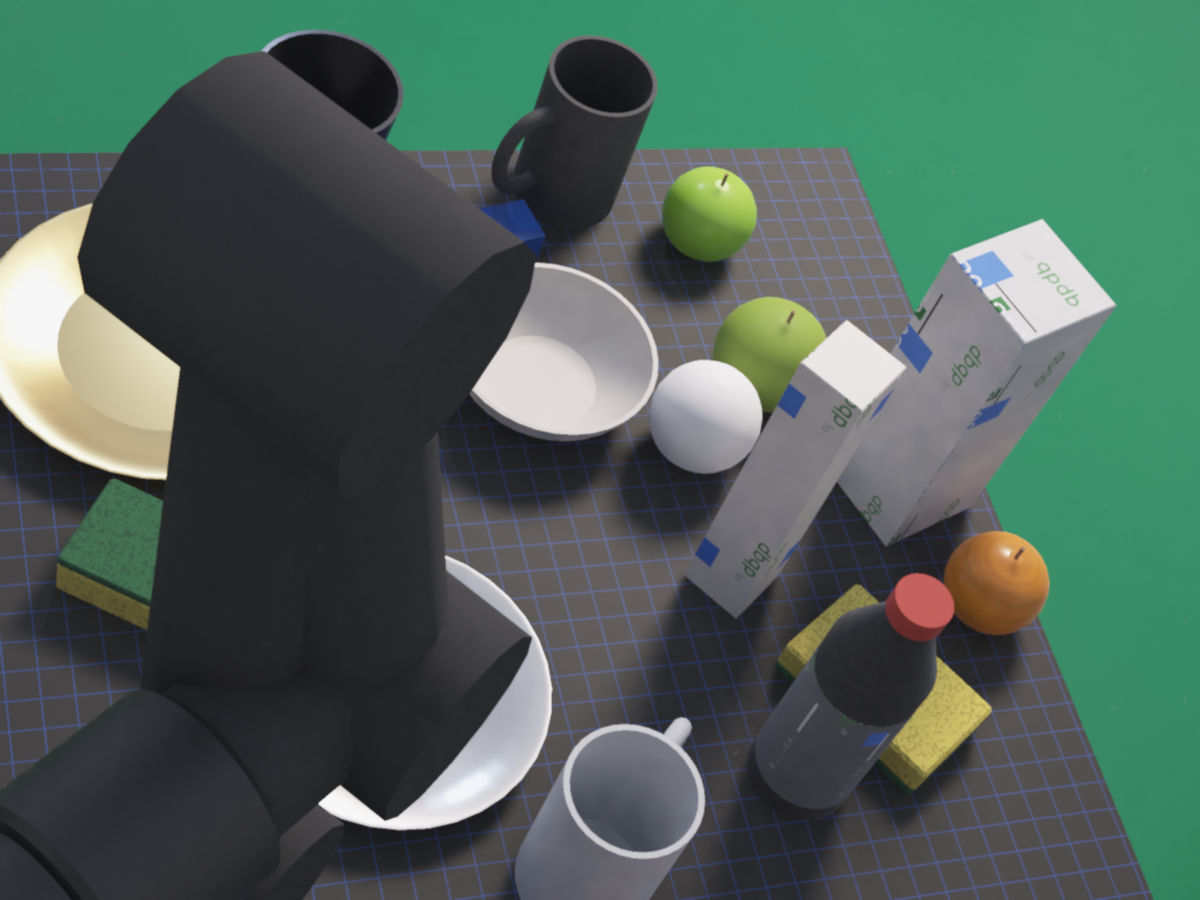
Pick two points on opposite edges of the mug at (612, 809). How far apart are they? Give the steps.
True size ≈ 7.8 cm
Edge pixels: (541, 809), (703, 809)
Apparent size = 703 - 541 = 162 px
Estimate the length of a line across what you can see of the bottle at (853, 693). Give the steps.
True size ≈ 5.8 cm
Edge pixels: (809, 660), (901, 729)
Apparent size = √((901 - 809)² + (729 - 660)²) = 115 px
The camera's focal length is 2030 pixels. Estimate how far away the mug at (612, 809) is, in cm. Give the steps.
Depth = focal length × true size / apparent size = 2030 × 7.8 / 162 = 97.7 cm
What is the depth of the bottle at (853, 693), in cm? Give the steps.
Depth = focal length × true size / apparent size = 2030 × 5.8 / 115 = 102.4 cm
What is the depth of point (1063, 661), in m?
2.040
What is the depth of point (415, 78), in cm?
227.9
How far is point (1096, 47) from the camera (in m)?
2.629
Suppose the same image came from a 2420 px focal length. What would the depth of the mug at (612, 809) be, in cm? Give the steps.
Depth = focal length × true size / apparent size = 2420 × 7.8 / 162 = 116.5 cm
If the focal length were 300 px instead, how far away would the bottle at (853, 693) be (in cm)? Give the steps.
Depth = focal length × true size / apparent size = 300 × 5.8 / 115 = 15.1 cm
